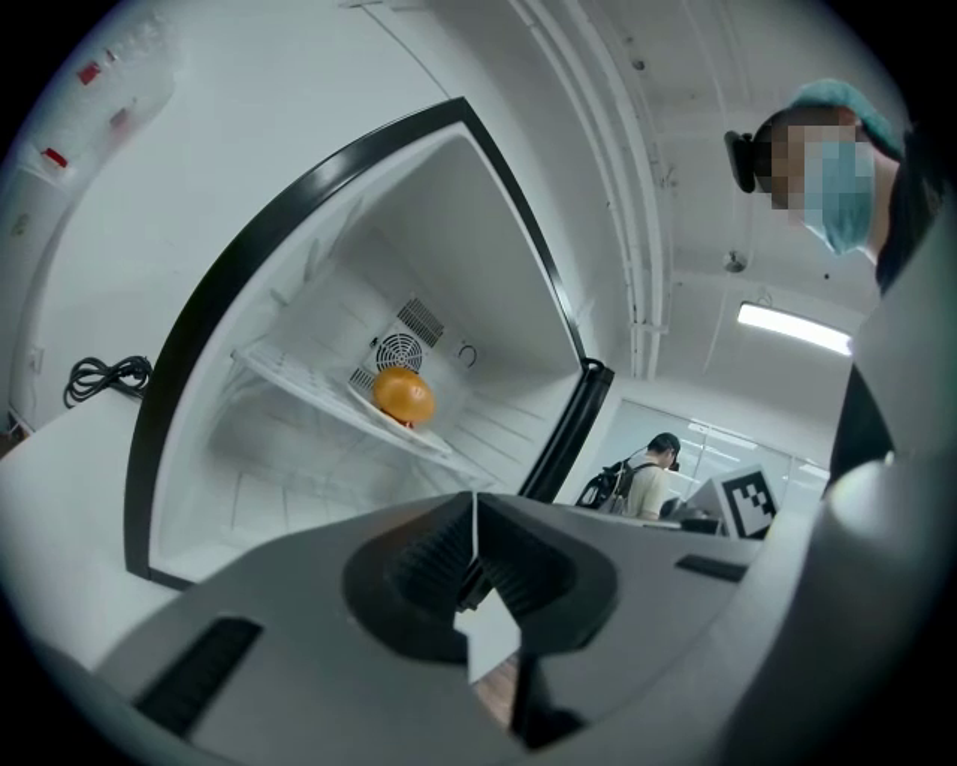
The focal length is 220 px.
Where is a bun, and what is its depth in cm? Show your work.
Pixel: (404, 398)
Opposite edges: (374, 378), (433, 412)
Size in the image = √((433 - 374)² + (412 - 378)²) = 68 px
Physical size ≈ 8.3 cm
Distance from the camera = focal length × physical size / size in the image = 220 × 8.3 / 68 = 26.9 cm
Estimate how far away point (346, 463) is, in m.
0.333
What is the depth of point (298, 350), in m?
0.255
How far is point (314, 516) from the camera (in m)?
0.237
